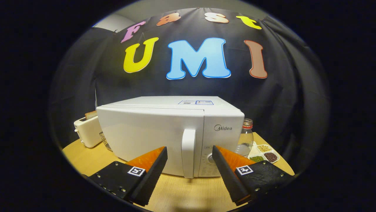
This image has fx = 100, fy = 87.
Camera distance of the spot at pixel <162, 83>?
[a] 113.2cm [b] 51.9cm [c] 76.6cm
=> b
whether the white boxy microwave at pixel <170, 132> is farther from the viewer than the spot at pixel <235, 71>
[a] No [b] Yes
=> a
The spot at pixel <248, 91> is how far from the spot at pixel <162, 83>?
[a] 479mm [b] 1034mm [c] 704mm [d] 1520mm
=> a
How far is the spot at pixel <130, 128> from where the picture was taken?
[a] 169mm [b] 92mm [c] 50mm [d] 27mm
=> a
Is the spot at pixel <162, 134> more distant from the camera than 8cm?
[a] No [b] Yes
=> b
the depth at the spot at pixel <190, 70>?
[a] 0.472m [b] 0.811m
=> a
